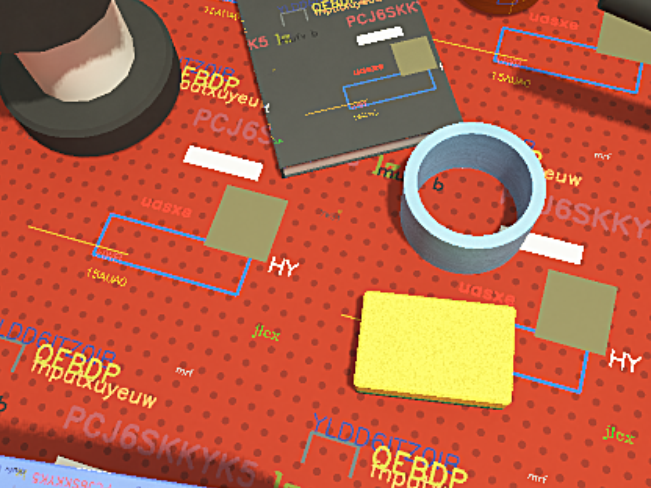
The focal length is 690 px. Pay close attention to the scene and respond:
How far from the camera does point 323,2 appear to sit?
0.560 metres

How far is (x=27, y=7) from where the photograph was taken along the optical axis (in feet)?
1.322

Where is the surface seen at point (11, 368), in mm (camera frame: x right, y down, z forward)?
(-214, 86, 474)

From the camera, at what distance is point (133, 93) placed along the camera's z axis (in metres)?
0.513

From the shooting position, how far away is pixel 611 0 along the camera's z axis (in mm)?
396

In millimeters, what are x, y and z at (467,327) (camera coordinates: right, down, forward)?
(91, 54, 442)

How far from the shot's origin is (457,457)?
1.430 ft

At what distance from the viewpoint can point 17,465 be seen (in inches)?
9.62

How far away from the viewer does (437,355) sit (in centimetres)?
43.6

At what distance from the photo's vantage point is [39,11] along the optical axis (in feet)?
1.342

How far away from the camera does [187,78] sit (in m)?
0.558

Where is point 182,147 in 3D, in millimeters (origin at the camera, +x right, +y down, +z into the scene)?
(-109, -73, 534)
